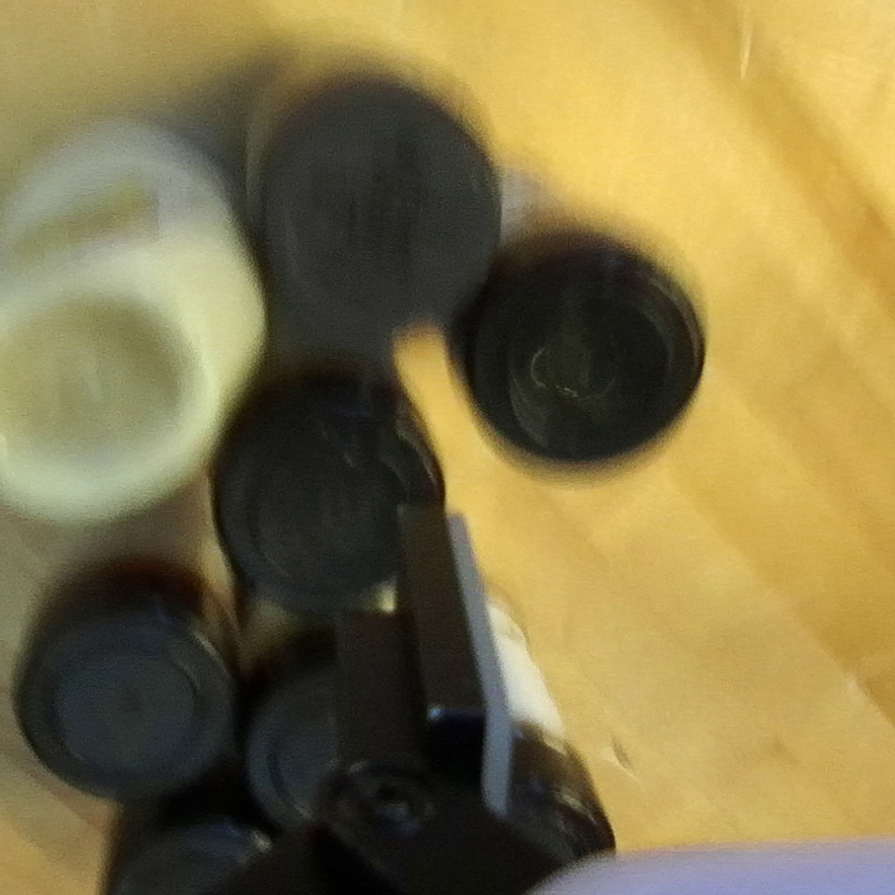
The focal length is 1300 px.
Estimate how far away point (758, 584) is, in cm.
37.6
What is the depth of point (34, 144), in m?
0.319
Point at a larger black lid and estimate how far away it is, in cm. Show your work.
Pixel: (370, 166)
Edges: (376, 76), (376, 354)
Size in the image = 354 - 76 = 278 px
Physical size ≈ 4.6 cm
Depth = focal length × physical size / size in the image = 1300 × 4.6 / 278 = 21.5 cm
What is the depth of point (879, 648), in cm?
38.6
